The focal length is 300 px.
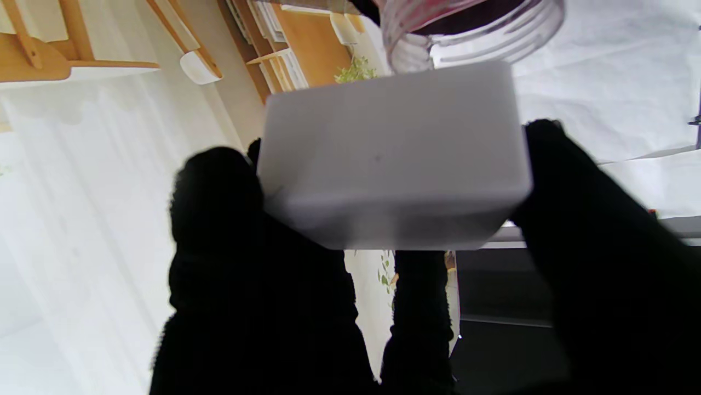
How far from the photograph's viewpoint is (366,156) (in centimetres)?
7.5

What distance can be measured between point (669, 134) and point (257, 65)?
1.759 meters

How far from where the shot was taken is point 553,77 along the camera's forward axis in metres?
1.392

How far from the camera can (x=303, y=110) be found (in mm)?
84

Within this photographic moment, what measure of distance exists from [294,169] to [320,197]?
11 mm

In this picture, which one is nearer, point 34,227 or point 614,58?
point 34,227

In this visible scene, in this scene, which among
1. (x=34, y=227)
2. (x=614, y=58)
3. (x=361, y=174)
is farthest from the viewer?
(x=614, y=58)

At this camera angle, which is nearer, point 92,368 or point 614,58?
point 92,368

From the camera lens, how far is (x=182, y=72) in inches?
15.92

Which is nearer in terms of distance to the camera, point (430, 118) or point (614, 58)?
point (430, 118)

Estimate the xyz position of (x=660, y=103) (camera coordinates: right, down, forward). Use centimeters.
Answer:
(136.7, -41.4, 125.9)

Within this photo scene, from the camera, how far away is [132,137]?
1.142 ft

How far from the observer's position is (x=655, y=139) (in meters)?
1.308

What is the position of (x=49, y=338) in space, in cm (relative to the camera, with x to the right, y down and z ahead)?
(-27.3, 12.9, 27.2)

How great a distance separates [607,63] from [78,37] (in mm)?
1794

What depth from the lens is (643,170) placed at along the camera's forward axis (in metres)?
1.351

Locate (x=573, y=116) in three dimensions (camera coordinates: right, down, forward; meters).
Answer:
(1.096, -0.396, 1.412)

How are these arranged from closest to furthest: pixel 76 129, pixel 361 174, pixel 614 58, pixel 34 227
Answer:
pixel 361 174 < pixel 34 227 < pixel 76 129 < pixel 614 58

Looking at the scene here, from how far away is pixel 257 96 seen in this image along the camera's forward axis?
1.551 feet

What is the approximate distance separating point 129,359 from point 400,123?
1.249 ft

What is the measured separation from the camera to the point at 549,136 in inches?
2.77

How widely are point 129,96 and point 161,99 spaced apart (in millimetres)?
35

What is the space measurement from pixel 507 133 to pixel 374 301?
59.2cm
